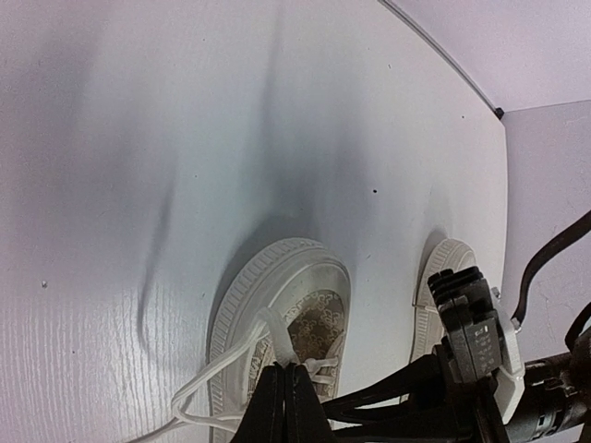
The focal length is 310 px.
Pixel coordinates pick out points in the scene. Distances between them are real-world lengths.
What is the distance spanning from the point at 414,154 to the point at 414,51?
0.16 meters

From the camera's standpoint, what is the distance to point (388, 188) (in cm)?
32.6

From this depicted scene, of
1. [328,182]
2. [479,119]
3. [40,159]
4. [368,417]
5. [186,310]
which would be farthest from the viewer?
[479,119]

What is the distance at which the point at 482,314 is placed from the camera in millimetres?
102

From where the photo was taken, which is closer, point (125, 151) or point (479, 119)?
point (125, 151)

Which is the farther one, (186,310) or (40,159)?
(186,310)

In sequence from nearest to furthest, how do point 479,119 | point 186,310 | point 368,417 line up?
point 368,417
point 186,310
point 479,119

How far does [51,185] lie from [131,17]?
5.10 inches

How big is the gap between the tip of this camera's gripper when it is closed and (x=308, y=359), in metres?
0.11

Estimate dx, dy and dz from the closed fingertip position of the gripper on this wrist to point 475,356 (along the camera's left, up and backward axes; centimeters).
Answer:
(-7.8, -0.7, -1.3)

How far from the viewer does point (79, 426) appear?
5.97 inches

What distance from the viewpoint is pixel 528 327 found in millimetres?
526

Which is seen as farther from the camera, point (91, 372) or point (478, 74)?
point (478, 74)

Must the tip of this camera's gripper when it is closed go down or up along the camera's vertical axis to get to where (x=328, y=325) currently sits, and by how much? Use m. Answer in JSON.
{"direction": "down", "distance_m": 0.028}

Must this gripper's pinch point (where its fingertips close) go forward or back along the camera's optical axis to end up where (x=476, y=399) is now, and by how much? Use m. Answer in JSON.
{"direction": "forward", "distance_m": 0.039}

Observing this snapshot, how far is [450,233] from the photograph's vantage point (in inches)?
16.21

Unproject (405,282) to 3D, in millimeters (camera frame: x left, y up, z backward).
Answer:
(-139, -79, -347)

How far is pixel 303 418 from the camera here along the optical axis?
0.205ft

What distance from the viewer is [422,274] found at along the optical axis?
368mm

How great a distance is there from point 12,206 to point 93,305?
8.1 centimetres

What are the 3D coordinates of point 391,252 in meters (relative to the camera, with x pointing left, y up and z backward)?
(-0.113, -0.040, -0.329)

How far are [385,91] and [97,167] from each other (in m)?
0.30

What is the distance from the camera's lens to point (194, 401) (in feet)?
0.67

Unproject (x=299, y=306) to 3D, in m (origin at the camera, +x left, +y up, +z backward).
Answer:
(-0.008, -0.059, -0.198)

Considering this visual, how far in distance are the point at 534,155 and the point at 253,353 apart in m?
0.76

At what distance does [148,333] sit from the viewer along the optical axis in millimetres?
187

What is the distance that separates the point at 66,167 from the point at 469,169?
531 millimetres
